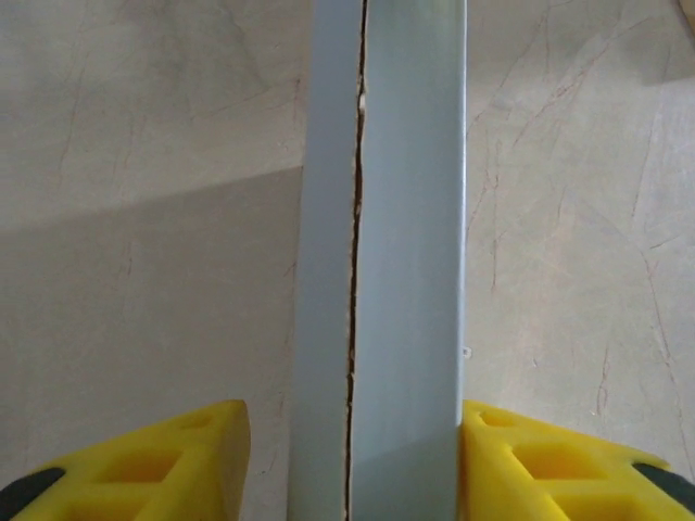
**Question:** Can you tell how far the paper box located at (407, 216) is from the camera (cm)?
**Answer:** The depth is 7.9 centimetres.

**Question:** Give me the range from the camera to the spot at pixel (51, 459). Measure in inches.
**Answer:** About 7.7 inches.

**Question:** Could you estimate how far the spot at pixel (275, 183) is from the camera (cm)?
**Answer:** It's about 21.4 centimetres away.

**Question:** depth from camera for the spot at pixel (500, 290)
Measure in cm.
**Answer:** Maybe 21.1 centimetres.

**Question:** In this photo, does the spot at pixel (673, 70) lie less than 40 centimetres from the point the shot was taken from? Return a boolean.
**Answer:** True

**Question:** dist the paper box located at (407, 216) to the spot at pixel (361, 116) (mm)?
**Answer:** approx 21 millimetres

